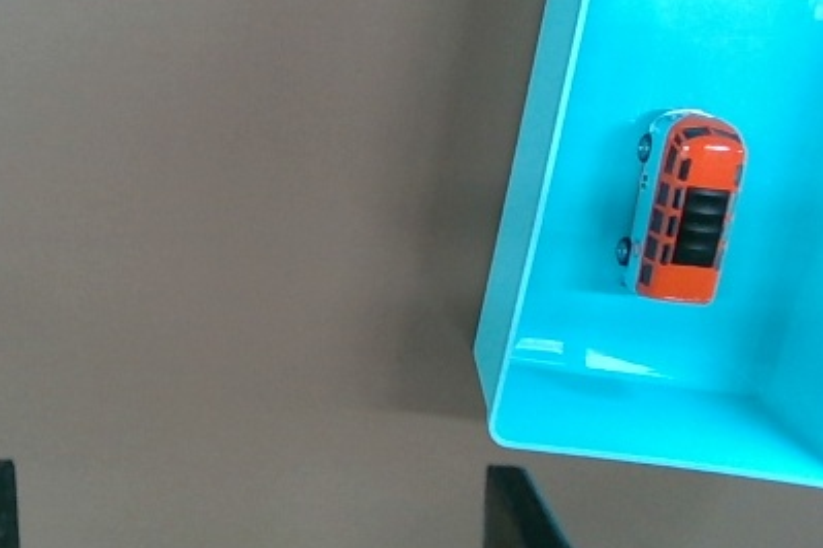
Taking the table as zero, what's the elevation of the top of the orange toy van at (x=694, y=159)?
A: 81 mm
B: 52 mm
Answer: B
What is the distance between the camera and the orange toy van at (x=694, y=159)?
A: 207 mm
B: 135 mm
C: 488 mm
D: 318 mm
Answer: C
